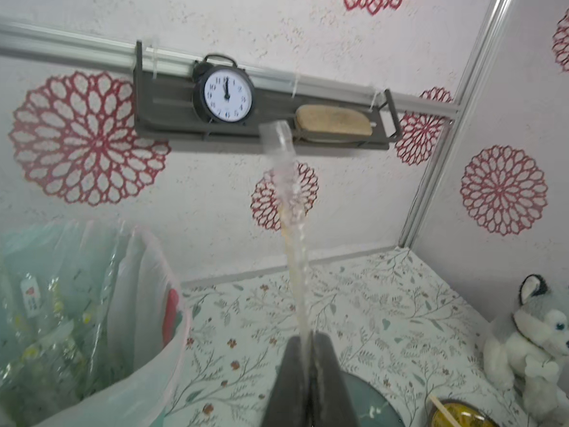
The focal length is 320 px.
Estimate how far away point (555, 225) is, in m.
0.71
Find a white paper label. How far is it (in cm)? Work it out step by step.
Location: (30, 289)
Edges: (27, 276), (36, 316)
Size in pixels = √((36 - 27)² + (316 - 276)²) = 41 px
Physical size ≈ 4.1 cm
Depth = focal length × physical size / size in pixels = 320 × 4.1 / 41 = 32.0 cm
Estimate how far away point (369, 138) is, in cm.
60.5
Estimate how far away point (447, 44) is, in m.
0.76
